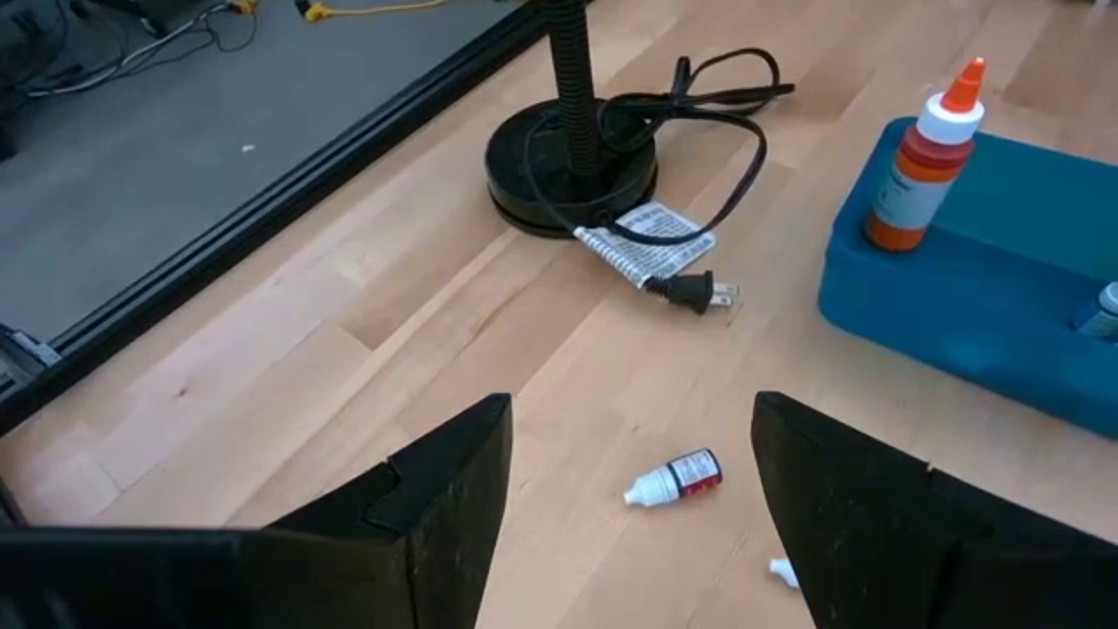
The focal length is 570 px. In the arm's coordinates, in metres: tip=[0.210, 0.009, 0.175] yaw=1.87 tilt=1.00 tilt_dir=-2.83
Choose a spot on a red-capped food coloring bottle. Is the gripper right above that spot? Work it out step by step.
Red-capped food coloring bottle: at (937, 145)
Spot straight below the gripper: (595, 610)
Error right in the image ~ 0.187 m
Error up in the image ~ 0.205 m
Image right, in the arm's axes = (cos(yaw), sin(yaw)) = (cos(1.87), sin(1.87)) = (-0.295, 0.956)
Image up, in the arm's axes = (-sin(yaw), cos(yaw)) = (-0.956, -0.295)
Move = error right * image right + error up * image up = 0.187 * (-0.295, 0.956) + 0.205 * (-0.956, -0.295) = (-0.251, 0.118) m
Goal = tip + move = (0.210, 0.009) + (-0.251, 0.118) = (-0.041, 0.127) m
Distance to move = sqrt((-0.251)**2 + 0.118**2) = 0.277 m
Lined up (within 0.02 m)? 0.277 >= 0.02, so no
